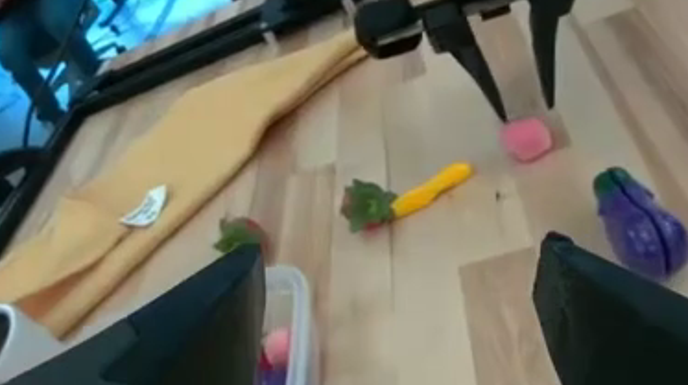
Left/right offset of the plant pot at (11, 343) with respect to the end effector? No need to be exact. left: 222 millimetres
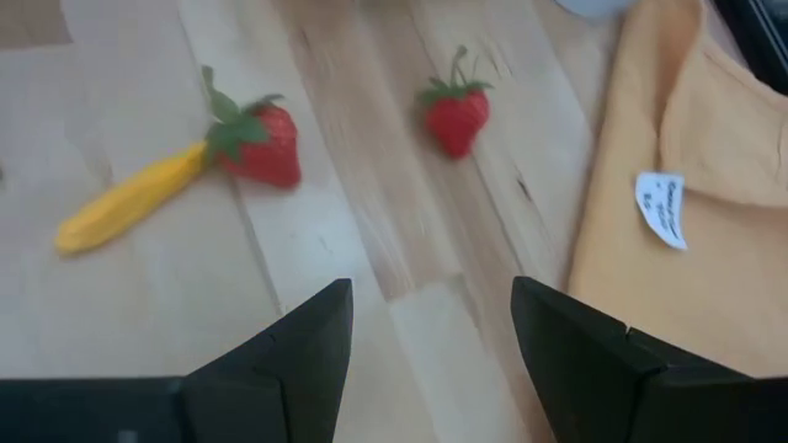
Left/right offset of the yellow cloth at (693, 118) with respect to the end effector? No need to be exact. right: 196 millimetres
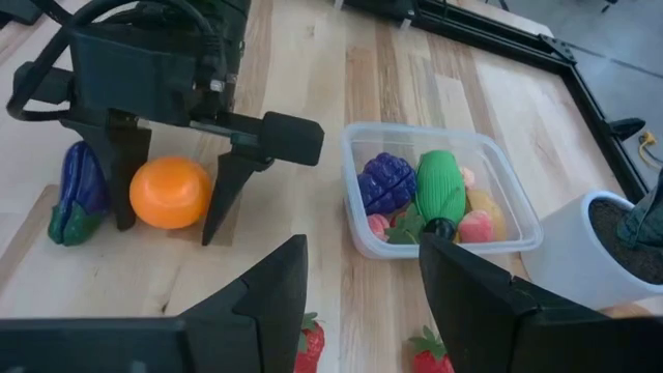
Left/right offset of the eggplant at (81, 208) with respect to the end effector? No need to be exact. left: 170 millimetres
